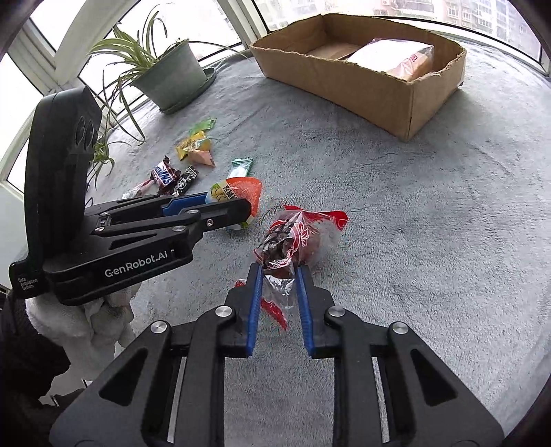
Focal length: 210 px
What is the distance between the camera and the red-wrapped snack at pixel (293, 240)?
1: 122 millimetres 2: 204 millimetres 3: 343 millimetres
1: 122 millimetres
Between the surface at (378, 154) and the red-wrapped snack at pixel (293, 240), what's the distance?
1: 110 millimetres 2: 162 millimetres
1: 110 millimetres
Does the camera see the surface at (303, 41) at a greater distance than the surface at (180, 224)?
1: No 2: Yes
2: Yes
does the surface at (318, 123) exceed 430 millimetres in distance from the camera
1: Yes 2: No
2: No
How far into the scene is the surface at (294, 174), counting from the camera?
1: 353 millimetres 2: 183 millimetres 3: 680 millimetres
2: 183 millimetres
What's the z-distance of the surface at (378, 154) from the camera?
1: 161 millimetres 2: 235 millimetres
1: 161 millimetres
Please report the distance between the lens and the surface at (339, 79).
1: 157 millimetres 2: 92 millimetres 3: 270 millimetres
1: 157 millimetres
